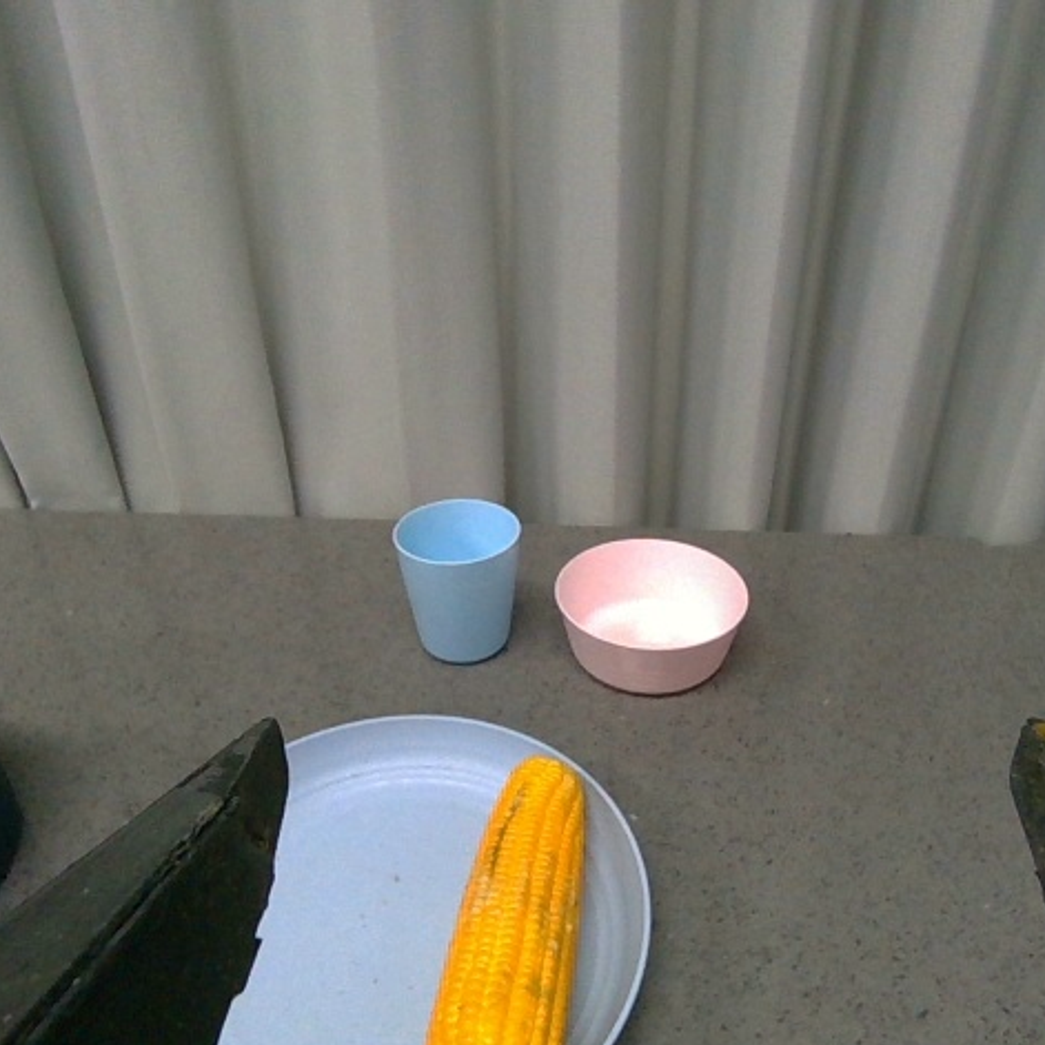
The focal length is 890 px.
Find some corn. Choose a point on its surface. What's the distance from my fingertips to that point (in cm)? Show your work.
Where the fingertips would meet: pixel (629, 741), depth ≈ 10.0 cm
Corn: pixel (506, 981), depth ≈ 31.8 cm
Forward = object depth − fingertip depth = 31.8 − 10.0 = 21.8 cm
Right of the fingertips ≈ -2.7 cm
Down from the fingertips ≈ 13.6 cm
Distance = √(forward² + right² + down²) = √(21.8² + (-2.7)² + 13.6²) = 25.8 cm
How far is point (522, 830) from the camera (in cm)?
37.8
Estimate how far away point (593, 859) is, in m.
0.40
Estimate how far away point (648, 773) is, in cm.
47.7
